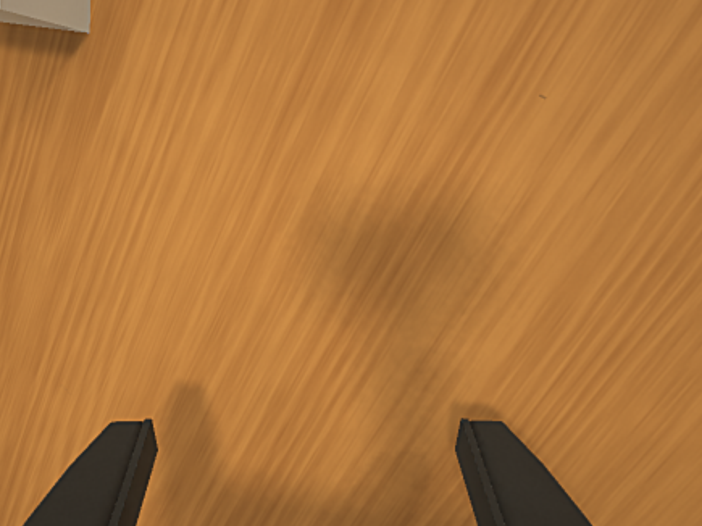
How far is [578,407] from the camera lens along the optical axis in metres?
0.12

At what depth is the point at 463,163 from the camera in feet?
0.39

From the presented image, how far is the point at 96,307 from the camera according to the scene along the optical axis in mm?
148

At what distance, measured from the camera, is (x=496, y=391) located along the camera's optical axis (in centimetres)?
12.8

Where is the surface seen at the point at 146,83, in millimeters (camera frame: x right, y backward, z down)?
(-51, -131, -44)

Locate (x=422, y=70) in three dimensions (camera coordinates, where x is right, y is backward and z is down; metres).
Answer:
(0.014, -0.117, -0.040)

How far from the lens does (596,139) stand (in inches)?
4.44

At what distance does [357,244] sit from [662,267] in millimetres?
62

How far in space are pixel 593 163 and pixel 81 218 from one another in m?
0.13

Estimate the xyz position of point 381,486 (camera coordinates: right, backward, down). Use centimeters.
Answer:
(0.7, -14.0, 5.7)

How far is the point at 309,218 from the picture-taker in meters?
0.13

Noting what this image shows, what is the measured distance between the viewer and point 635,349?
0.394ft

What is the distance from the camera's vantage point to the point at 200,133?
13.0 centimetres

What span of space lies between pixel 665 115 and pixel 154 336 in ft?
0.42

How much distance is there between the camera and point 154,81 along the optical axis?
5.12 inches
